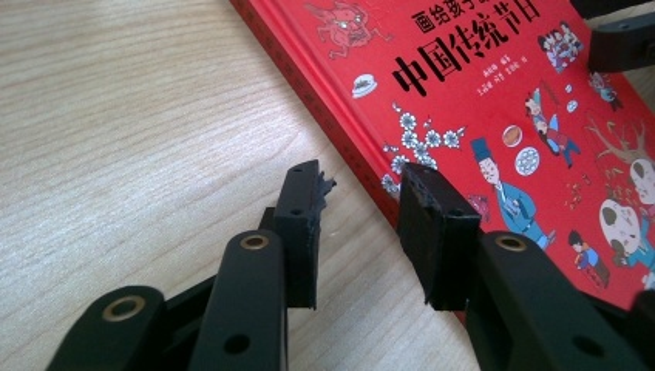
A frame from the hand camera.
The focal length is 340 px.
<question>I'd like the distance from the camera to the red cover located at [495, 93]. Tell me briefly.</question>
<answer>About 14.3 cm from the camera.</answer>
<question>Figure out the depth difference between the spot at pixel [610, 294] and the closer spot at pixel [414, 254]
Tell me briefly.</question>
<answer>Around 4.3 cm, I think.</answer>
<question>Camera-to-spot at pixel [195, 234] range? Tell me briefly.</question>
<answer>Roughly 9.7 cm.</answer>
